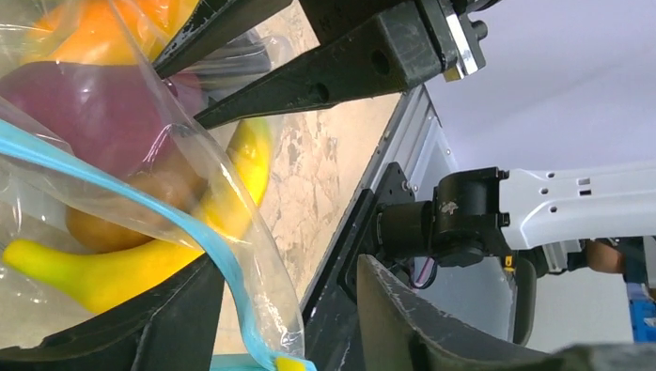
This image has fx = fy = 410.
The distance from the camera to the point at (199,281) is 10.9 cm.
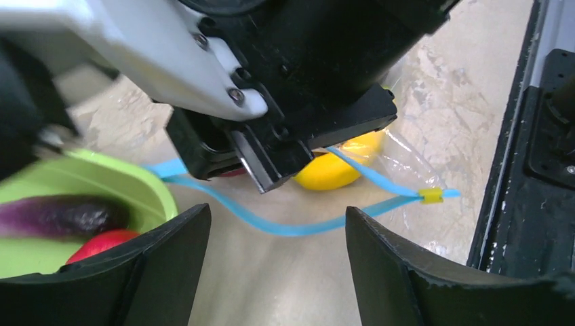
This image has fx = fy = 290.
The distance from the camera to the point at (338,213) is 28.6 cm.
